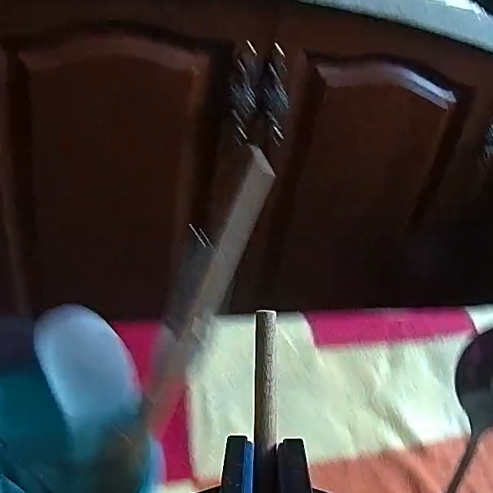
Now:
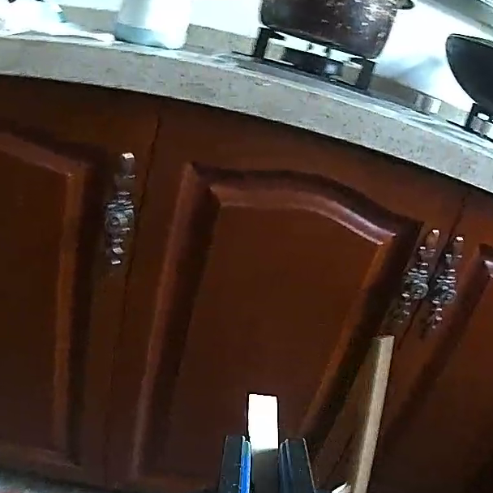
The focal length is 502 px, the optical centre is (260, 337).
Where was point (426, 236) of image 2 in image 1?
[241, 53]
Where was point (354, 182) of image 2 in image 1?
[152, 17]
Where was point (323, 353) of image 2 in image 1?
[169, 188]
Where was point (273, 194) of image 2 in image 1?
[76, 47]
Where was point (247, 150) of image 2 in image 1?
[42, 15]
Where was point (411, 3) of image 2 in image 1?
out of view
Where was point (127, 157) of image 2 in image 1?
out of view
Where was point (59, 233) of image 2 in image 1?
out of view
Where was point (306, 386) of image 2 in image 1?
[163, 224]
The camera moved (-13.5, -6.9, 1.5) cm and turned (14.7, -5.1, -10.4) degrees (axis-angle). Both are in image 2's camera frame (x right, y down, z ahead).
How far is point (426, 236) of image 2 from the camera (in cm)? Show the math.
Match in image 1: (241, 53)
Lens distortion: too large to triangulate
Depth ≈ 62.1 cm
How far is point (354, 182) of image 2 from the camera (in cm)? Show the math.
Match in image 1: (152, 17)
Lens distortion: too large to triangulate
Depth ≈ 57.6 cm
